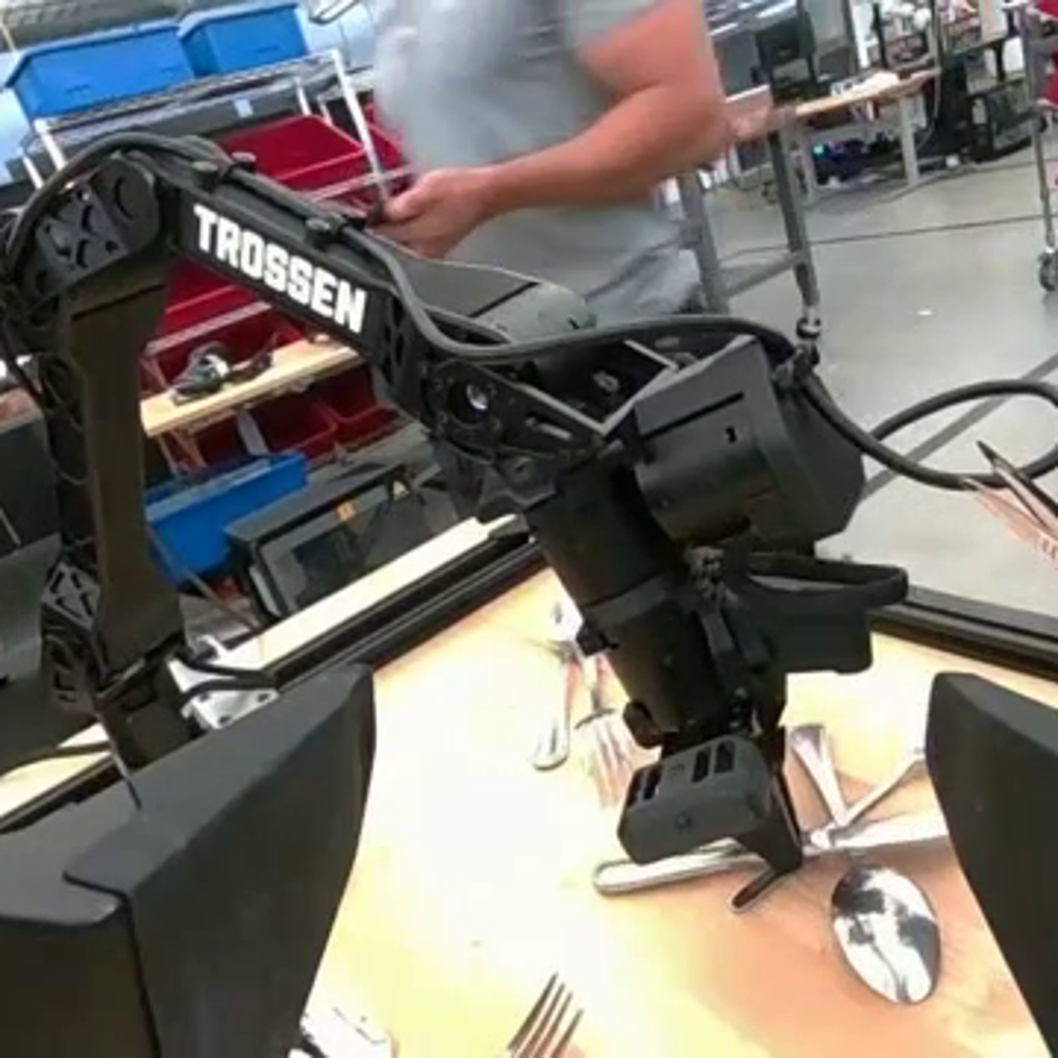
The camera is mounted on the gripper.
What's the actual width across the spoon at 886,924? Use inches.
Looks like 1.6 in.
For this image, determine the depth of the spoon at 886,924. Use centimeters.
I'd estimate 38.1 cm.
